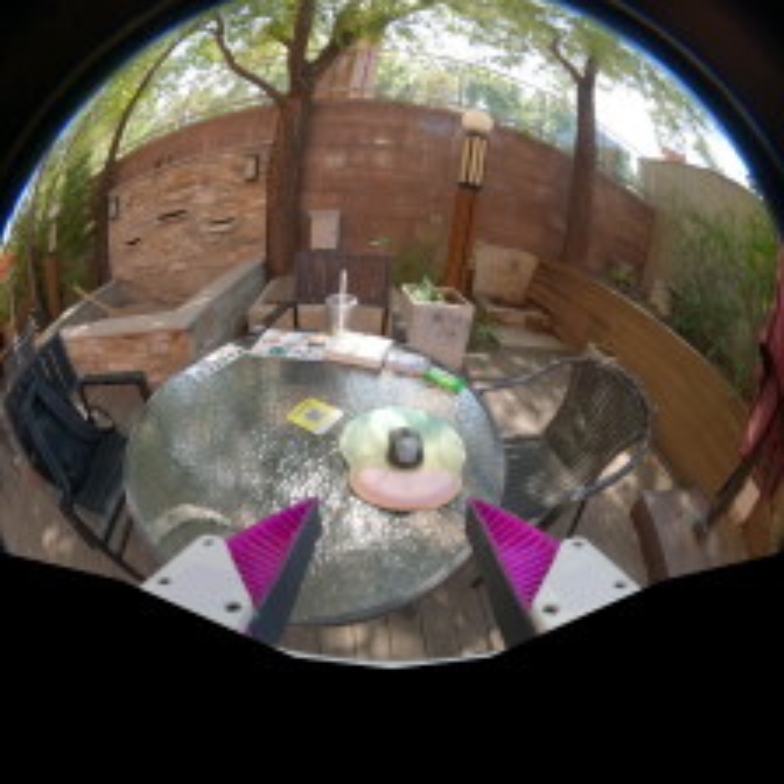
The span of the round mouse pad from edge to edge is 8.3 in.
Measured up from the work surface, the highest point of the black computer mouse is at 1.6 in.
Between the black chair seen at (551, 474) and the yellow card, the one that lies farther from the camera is the black chair.
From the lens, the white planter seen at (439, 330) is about 80.7 in away.
